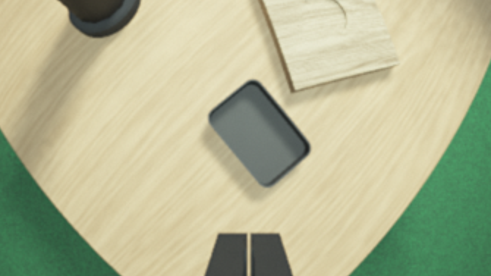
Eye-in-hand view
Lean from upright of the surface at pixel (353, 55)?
about 90°
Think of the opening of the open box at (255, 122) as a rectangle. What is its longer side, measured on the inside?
about 9.0 centimetres
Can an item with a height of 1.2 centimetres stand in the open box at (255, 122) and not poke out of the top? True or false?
true
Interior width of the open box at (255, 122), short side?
about 6.0 centimetres
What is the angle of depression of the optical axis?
about 86°
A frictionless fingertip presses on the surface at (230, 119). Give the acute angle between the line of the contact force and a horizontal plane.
about 90°
